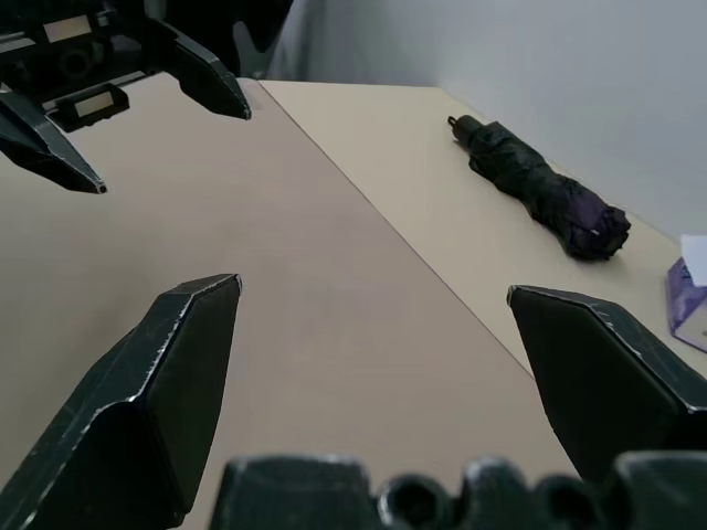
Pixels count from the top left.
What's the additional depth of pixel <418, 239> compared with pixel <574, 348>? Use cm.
My estimate is 37.2 cm.
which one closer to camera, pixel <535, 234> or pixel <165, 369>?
The nearer one is pixel <165, 369>.
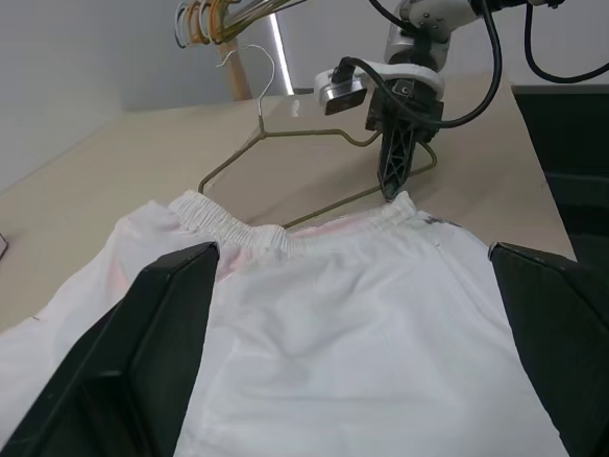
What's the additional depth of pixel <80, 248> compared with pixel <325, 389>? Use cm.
My estimate is 21.4 cm.
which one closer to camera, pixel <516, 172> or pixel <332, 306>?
The nearer one is pixel <332, 306>.
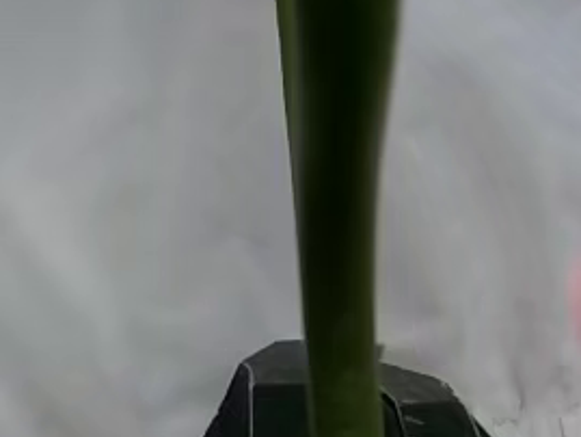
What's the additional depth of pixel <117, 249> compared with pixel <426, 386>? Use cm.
My estimate is 10.1 cm.
